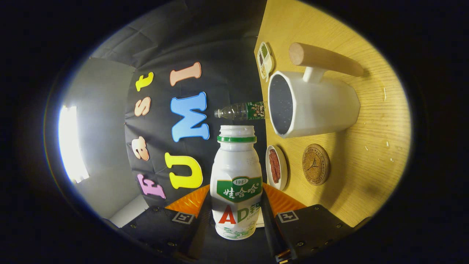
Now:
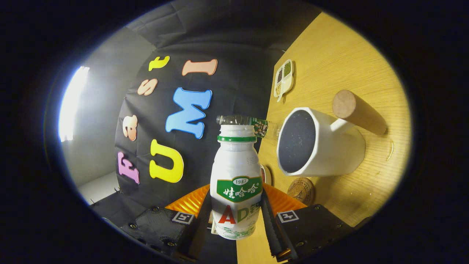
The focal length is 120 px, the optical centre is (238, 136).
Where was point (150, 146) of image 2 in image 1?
[165, 160]
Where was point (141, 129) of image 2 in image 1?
[151, 147]
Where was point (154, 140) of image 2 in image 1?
[166, 153]
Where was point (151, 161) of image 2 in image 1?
[170, 173]
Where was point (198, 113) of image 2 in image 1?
[199, 116]
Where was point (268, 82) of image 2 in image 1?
[253, 68]
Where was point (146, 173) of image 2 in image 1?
[168, 186]
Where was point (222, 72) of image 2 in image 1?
[208, 72]
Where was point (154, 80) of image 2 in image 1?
[147, 98]
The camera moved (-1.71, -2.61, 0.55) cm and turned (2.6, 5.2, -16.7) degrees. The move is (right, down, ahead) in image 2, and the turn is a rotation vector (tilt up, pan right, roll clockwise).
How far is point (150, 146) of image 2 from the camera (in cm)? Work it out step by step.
In image 1: (165, 160)
Lens distortion: too large to triangulate
Depth: about 68.7 cm
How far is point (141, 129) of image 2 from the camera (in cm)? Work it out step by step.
In image 1: (151, 147)
Lens distortion: too large to triangulate
Depth: about 68.4 cm
